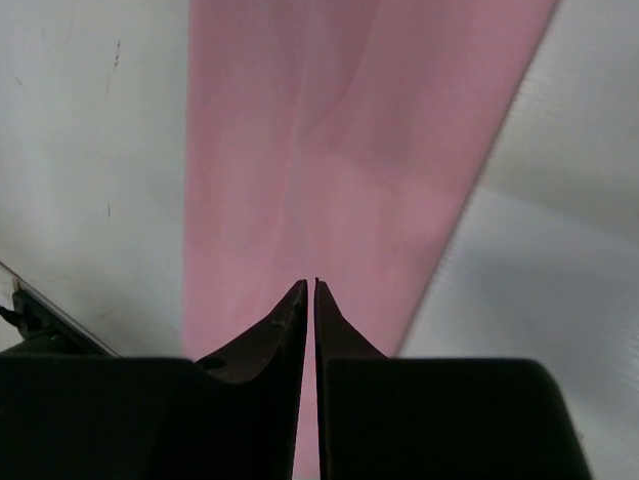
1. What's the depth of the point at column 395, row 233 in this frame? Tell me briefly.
About 0.218 m from the camera.
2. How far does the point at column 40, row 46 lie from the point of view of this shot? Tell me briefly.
It's 0.330 m away.
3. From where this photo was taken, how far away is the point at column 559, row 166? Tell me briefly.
0.169 m from the camera.
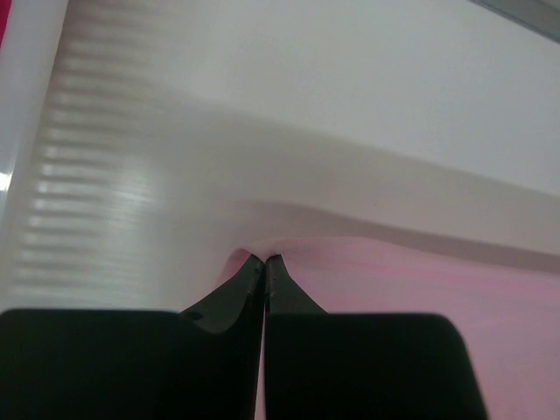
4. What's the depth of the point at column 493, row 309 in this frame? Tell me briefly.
About 0.322 m from the camera.
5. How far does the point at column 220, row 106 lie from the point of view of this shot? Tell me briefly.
It's 0.224 m away.
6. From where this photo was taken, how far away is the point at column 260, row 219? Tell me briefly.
0.239 m from the camera.
